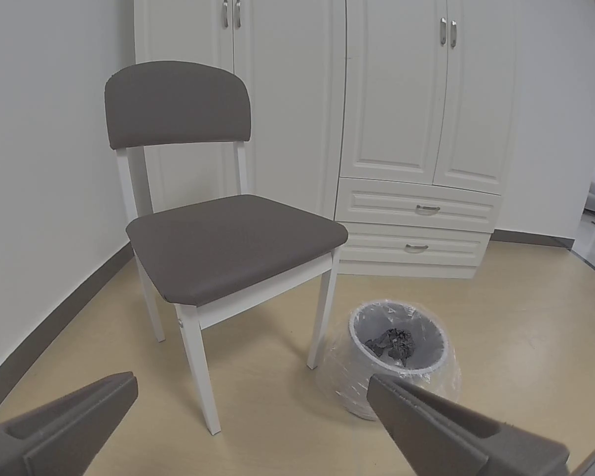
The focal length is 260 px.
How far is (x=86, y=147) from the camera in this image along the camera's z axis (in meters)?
0.773

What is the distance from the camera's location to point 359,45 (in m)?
0.794

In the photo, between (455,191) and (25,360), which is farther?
(455,191)

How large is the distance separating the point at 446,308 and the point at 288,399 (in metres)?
0.770

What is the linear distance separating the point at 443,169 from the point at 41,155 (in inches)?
58.54

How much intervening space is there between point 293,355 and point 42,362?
0.813m

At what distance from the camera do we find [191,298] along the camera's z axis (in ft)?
0.985

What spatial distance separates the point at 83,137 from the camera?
75.2 centimetres

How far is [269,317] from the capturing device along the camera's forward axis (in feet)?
2.886

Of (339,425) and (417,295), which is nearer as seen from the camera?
(339,425)

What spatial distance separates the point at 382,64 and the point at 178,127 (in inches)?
29.53

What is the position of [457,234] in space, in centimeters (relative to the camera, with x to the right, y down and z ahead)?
(73.2, -2.4, 110.5)

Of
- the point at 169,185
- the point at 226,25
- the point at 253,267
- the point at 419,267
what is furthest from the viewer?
the point at 419,267

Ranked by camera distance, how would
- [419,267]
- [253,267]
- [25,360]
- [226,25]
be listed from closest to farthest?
[253,267]
[25,360]
[226,25]
[419,267]

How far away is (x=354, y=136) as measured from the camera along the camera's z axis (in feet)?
3.065

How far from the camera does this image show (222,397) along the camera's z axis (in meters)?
0.570

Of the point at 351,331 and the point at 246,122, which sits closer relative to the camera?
the point at 351,331

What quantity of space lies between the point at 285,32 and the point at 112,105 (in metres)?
0.660

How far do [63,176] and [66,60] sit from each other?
0.455 meters

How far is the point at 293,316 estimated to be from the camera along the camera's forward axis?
898mm

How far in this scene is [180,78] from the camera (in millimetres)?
515

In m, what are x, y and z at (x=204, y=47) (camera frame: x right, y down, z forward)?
(-0.308, -0.701, 0.766)

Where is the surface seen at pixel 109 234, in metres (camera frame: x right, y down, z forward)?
(-0.837, -0.027, 0.958)
